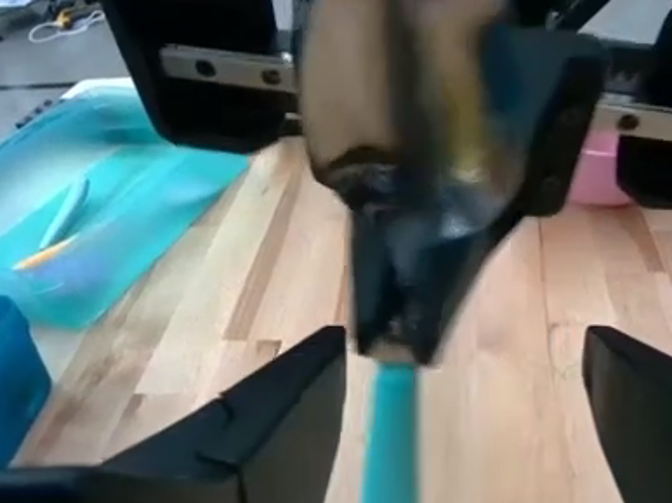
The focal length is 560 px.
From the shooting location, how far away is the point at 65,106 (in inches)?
24.21

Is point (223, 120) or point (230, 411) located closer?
point (230, 411)

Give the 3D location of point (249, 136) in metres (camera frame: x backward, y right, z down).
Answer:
(-0.192, -0.028, -0.038)

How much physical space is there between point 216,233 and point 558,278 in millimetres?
285

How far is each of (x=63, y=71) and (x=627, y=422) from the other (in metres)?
4.118

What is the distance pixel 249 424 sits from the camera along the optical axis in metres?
0.069

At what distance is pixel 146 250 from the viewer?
0.470 m

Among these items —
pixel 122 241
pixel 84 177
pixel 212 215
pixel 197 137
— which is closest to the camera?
pixel 197 137

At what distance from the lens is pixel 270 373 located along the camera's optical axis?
0.277 feet

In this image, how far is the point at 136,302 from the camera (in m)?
0.448

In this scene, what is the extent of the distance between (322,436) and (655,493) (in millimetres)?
50

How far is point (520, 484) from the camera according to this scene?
0.281m

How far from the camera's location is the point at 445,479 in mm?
292

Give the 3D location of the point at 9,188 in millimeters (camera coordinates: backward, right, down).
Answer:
(-556, -293, -58)

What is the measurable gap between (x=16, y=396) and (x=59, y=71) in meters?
3.819

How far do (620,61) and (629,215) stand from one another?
32.6 centimetres

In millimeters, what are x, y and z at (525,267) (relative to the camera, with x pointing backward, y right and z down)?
(-402, 140, 12)

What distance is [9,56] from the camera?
4.030 m

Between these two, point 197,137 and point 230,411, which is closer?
point 230,411

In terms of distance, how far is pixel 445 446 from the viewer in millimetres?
306

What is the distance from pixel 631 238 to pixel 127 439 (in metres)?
0.372

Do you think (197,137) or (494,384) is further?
(494,384)

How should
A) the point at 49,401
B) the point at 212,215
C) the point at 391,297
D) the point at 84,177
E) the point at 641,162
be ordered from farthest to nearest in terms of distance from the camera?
the point at 84,177, the point at 212,215, the point at 49,401, the point at 641,162, the point at 391,297
